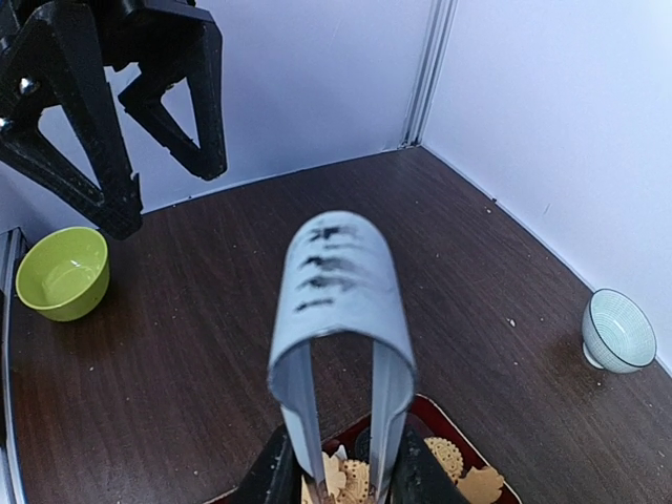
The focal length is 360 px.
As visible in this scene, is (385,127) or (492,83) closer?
(492,83)

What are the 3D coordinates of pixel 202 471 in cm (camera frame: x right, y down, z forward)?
(-11.0, 17.6, 22.9)

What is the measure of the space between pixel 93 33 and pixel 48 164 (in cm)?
4.8

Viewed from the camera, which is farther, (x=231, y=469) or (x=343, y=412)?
(x=343, y=412)

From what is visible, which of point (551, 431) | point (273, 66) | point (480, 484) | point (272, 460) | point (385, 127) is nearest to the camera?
point (272, 460)

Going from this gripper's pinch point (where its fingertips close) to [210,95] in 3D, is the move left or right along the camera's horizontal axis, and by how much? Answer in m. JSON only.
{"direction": "left", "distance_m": 0.064}

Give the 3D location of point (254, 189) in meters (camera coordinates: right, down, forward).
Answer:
(-0.123, -0.085, 0.490)

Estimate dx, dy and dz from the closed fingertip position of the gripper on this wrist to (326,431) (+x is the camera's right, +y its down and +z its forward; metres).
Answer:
(-0.015, 0.097, 0.180)

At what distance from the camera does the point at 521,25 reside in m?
0.423

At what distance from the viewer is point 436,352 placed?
0.341 m

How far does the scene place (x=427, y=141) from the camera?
27.31 inches

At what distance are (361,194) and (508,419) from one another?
35.5 centimetres

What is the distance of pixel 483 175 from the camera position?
1.951ft

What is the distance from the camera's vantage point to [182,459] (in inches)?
9.16

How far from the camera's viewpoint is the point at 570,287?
0.435 m

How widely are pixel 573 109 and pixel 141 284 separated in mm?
606

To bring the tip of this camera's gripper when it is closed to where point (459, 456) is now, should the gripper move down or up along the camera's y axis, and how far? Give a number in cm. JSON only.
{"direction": "down", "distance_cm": 11.7}

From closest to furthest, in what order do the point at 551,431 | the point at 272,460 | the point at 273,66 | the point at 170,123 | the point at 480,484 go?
the point at 272,460 < the point at 170,123 < the point at 480,484 < the point at 551,431 < the point at 273,66

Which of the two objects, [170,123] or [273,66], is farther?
[273,66]

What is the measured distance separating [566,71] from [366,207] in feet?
1.184

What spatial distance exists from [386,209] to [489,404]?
0.294m

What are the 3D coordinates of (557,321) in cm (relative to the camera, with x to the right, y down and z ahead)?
(27.2, 9.1, 38.7)

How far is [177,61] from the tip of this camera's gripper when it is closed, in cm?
17.8

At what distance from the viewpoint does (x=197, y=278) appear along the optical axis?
36.6 cm

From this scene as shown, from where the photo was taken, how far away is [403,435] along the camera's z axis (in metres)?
0.079

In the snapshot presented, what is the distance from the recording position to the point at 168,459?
0.230m

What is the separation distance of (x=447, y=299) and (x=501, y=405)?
0.446 feet
